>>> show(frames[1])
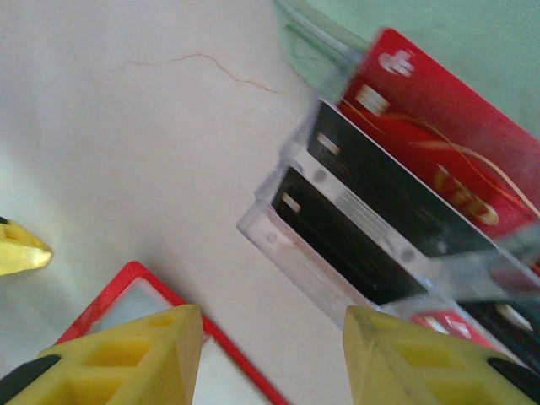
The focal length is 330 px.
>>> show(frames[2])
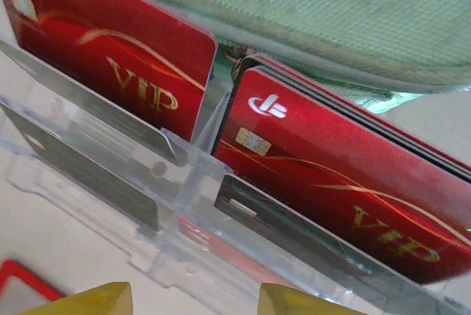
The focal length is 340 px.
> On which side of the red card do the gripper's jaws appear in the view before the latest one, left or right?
Left.
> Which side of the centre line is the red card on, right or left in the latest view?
Left.
